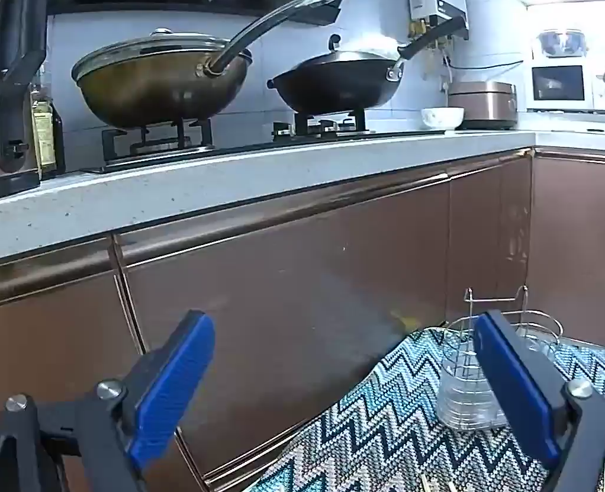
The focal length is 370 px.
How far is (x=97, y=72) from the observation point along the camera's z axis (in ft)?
1.441

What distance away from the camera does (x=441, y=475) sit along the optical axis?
0.325m

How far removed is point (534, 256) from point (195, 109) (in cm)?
112.2

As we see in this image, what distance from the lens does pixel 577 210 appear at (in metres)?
0.899

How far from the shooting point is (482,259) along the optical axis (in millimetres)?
795

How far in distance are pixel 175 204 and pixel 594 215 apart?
45.08 inches

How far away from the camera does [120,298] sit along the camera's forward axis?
0.304 m

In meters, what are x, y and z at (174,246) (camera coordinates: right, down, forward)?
(-0.121, 0.002, 0.330)

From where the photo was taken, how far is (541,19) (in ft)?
3.875

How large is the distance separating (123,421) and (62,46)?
0.890m

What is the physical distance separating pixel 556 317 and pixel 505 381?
127.8cm

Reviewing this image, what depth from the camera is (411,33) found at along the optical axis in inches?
51.74

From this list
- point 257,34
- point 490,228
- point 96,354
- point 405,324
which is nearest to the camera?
point 96,354

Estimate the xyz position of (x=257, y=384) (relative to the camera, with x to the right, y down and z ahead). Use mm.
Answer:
(-59, 171, 426)

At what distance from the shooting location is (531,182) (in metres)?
1.000

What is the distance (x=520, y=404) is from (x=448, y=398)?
35.1 cm

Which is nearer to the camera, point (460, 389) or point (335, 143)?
point (460, 389)

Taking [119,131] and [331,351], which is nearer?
[331,351]

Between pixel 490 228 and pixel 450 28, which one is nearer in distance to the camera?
pixel 450 28

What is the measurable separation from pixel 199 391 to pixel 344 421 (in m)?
0.192

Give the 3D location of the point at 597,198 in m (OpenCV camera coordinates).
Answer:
(0.893, -0.125, 0.835)

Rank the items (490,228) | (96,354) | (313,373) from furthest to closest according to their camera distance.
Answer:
(490,228) > (313,373) > (96,354)

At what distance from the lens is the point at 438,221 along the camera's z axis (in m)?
0.624
